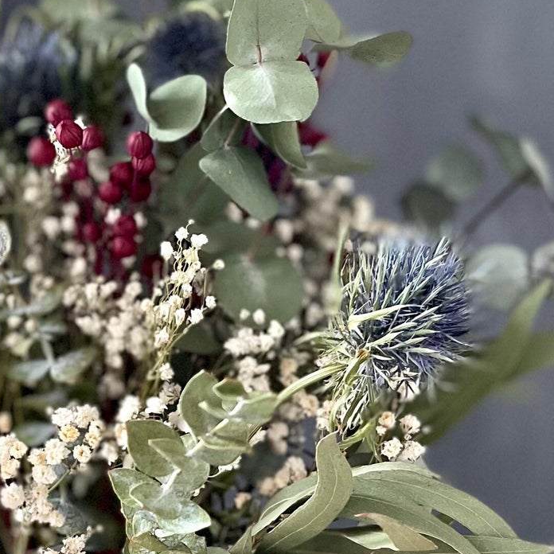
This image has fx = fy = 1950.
1. Let me know the depth of the dried flower bouquet. Answer in a sentence.
The dried flower bouquet sits about 56.6 centimetres away.
2. Let me know the depth of the red berry cluster at pixel (109, 189). Answer in a sentence.
The red berry cluster at pixel (109, 189) sits about 56.6 centimetres away.
3. Let me know the depth of the blue eryngium bloom at pixel (395, 324). Answer in a sentence.
The blue eryngium bloom at pixel (395, 324) sits about 52.6 centimetres away.
4. Let me know the depth of the spot at (529, 91). Answer in a sentence.
The spot at (529, 91) sits about 84.6 centimetres away.
5. Let me know the depth of the spot at (503, 282). Answer in a sentence.
The spot at (503, 282) sits about 64.3 centimetres away.
6. Let me know the depth of the spot at (506, 34). Answer in a sentence.
The spot at (506, 34) sits about 84.3 centimetres away.
7. Taking depth into account, what's the distance between the dried flower bouquet at pixel (82, 362) and the red berry cluster at pixel (109, 189)? Tell me briefly.
About 5.1 centimetres, straight-line.
8. How far is the spot at (503, 282) from the blue eryngium bloom at pixel (395, 324)? Answer in a sentence.
They're about 13.1 centimetres apart.
